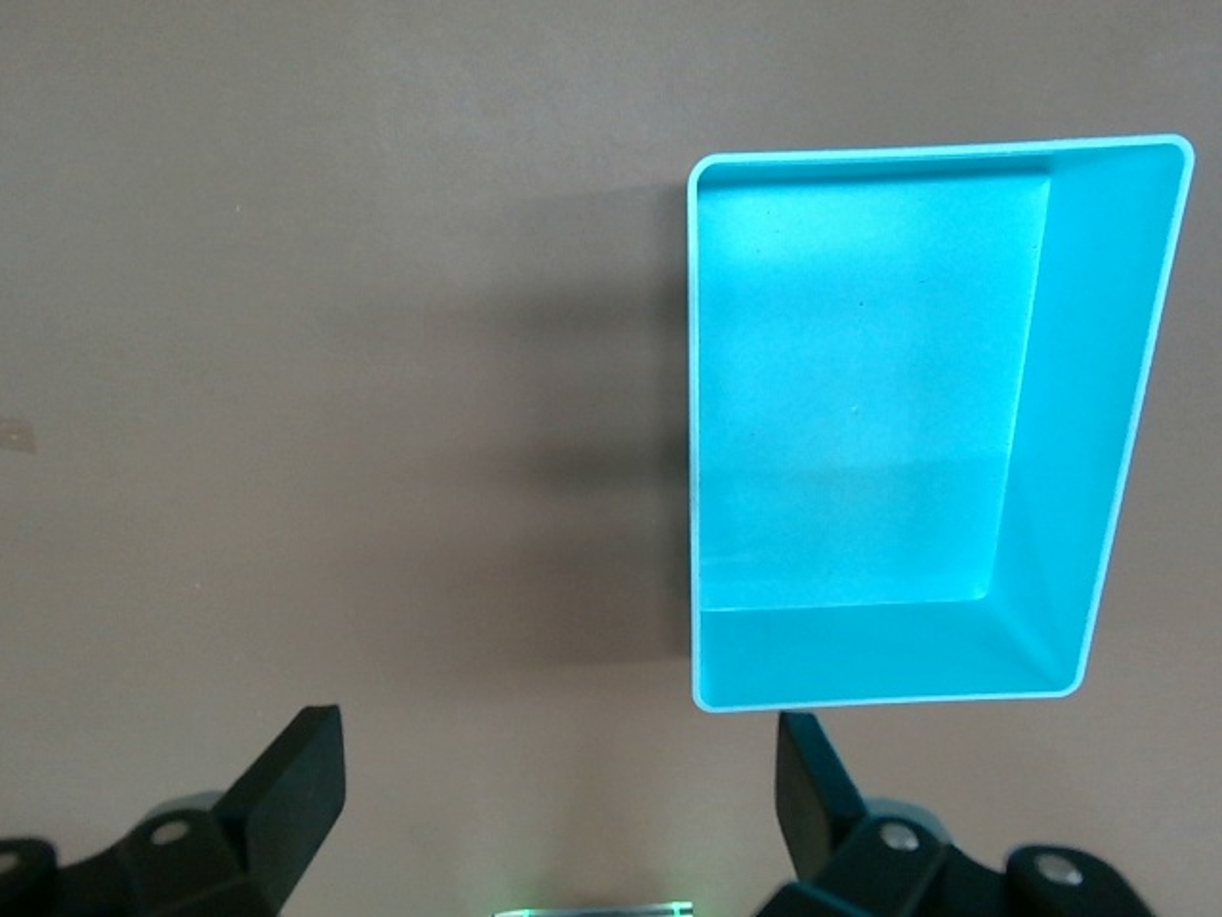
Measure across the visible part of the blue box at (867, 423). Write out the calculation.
True size ≈ 25.0 cm
Endpoints: (692, 426), (1137, 420)
Apparent size = √((1137 − 692)² + (426 − 420)²) = 445 px
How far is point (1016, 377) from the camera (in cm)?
48.5
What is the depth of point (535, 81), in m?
0.425
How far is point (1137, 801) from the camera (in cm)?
60.8
